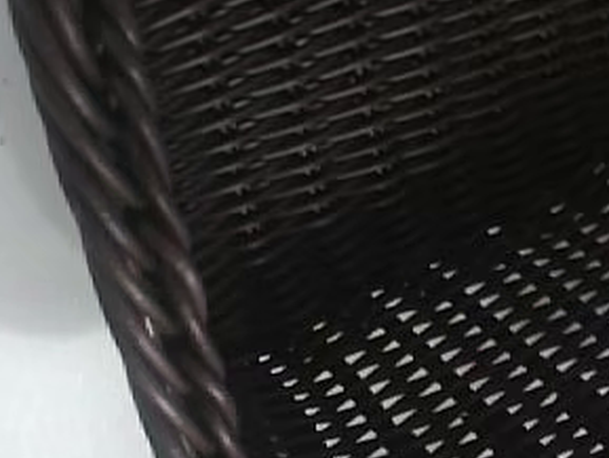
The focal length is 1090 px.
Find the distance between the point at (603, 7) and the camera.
32.1 cm
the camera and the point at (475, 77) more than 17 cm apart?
yes
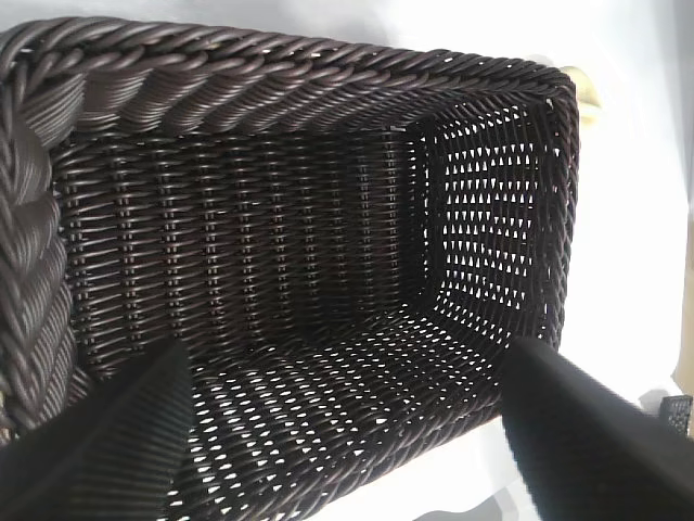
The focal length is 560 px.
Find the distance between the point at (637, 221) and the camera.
57.6 cm
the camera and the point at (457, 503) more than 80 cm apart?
no
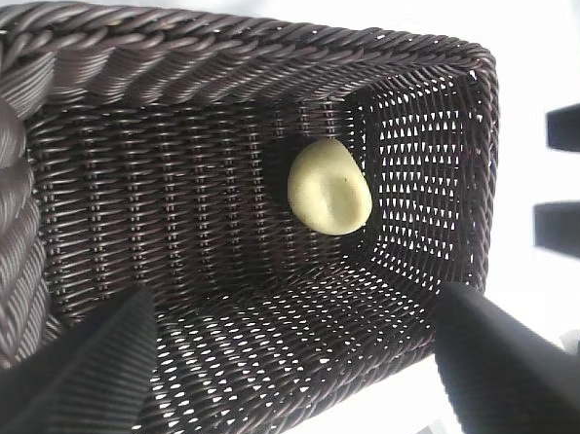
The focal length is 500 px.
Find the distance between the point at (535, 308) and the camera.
59.1 cm
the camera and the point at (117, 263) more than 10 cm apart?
yes
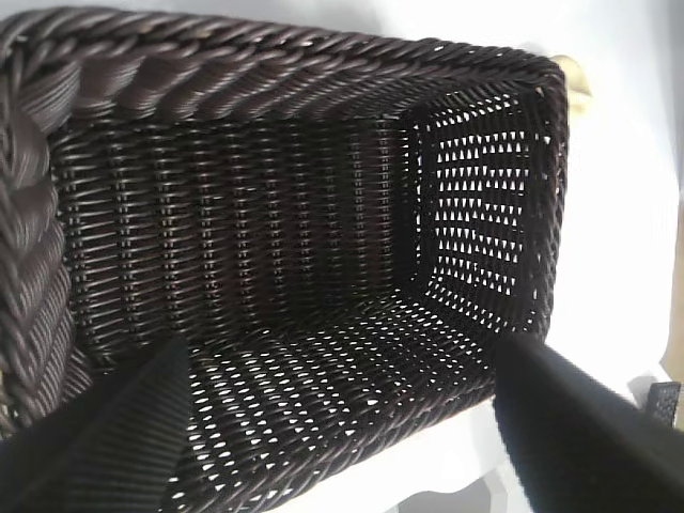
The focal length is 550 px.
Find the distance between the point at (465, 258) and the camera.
35.9 cm
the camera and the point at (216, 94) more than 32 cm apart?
no
